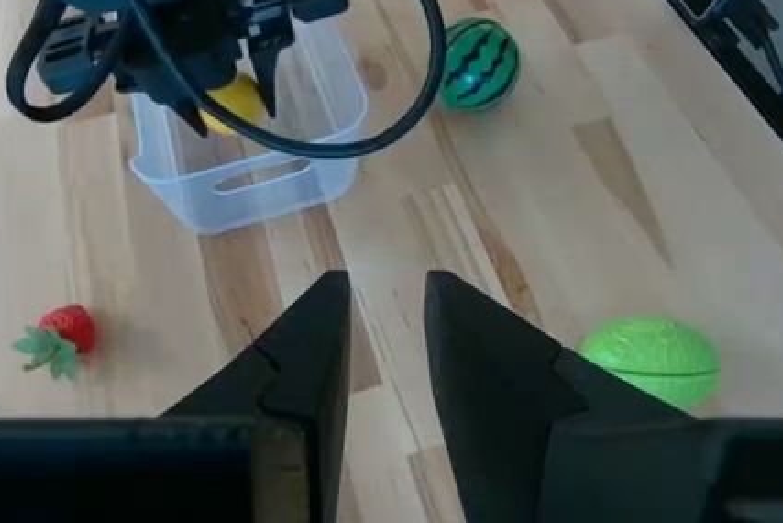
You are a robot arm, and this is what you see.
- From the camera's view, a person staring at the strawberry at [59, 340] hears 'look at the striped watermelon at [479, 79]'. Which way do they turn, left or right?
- right
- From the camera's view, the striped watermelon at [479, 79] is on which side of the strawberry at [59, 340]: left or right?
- right
